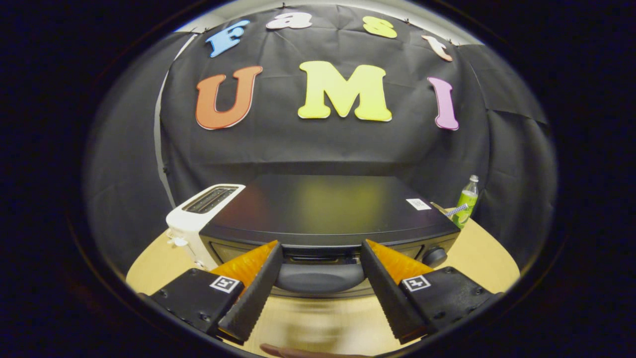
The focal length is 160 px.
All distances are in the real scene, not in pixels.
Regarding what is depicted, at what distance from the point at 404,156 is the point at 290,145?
16.40 inches

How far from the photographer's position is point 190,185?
54.9cm

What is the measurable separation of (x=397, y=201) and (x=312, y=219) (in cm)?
13.1

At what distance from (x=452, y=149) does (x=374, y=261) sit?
758mm

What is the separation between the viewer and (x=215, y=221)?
0.165 metres

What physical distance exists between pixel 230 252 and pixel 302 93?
0.582 metres

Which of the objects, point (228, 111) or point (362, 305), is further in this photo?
point (228, 111)

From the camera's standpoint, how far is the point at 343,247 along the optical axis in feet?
0.456

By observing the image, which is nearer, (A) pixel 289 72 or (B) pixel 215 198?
(B) pixel 215 198

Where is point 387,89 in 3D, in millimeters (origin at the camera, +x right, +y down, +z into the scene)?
(262, -437, 500)

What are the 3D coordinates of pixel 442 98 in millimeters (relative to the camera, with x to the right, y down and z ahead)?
(541, -446, 467)

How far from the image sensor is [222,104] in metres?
0.468

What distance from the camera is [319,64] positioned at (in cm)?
47.0

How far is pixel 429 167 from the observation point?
0.571 m

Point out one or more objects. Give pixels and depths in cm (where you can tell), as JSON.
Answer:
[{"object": "wooden table", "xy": [328, 323]}, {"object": "control knob", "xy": [434, 256], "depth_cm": 14.6}, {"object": "green bottle", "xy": [468, 199]}, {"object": "white slot toaster", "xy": [198, 219], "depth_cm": 20.8}, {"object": "toaster oven", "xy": [328, 211], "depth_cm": 20.3}]

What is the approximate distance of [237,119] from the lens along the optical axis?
49.1cm

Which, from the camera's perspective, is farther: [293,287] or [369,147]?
[369,147]

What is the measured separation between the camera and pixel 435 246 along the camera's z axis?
148 millimetres
